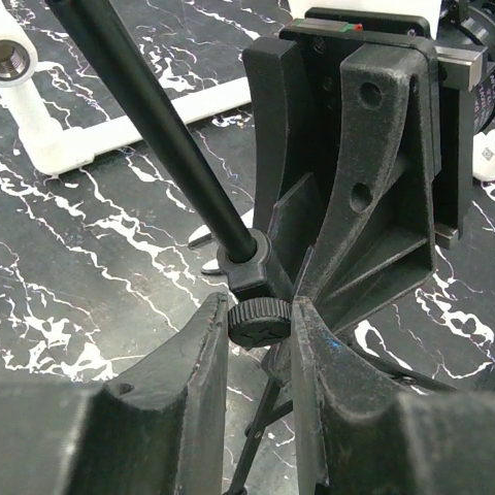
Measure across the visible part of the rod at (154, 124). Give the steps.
Real size ≈ 1.0 cm
Endpoints: (140, 135), (174, 110)
Apparent size = √((174 − 140)² + (135 − 110)²) = 42 px
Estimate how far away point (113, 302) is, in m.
0.351
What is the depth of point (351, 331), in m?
0.358
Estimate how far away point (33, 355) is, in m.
0.325
